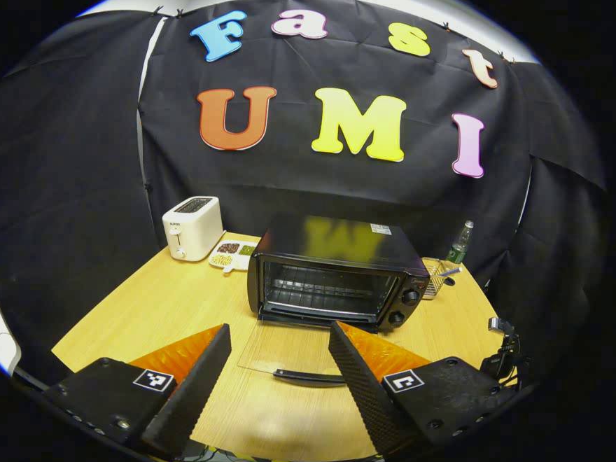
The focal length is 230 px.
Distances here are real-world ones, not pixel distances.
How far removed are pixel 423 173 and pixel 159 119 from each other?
103.3 cm

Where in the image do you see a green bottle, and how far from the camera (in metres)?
(460, 242), 0.592 metres

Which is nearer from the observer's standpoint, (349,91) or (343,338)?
(343,338)

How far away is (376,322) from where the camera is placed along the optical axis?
408 millimetres

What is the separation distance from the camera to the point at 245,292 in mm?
501

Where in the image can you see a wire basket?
(436, 274)

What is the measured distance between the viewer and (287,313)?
0.418 metres

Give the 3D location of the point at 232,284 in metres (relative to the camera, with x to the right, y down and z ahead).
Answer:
(-0.188, 0.153, 0.522)

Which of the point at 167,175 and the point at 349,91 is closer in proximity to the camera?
the point at 349,91

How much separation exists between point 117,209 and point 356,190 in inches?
35.32

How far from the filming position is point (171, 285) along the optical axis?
1.553ft

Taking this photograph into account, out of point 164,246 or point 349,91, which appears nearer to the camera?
point 349,91

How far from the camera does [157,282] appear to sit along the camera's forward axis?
0.468 metres

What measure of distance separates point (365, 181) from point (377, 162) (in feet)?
0.303

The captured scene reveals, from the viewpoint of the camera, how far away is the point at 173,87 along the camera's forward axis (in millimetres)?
575

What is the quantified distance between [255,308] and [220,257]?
0.832ft

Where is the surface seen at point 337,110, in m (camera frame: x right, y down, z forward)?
(0.113, -0.472, 0.665)

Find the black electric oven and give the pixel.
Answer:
(341, 277)

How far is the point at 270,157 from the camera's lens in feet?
2.399

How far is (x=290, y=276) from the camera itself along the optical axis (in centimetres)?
49.9

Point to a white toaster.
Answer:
(192, 227)
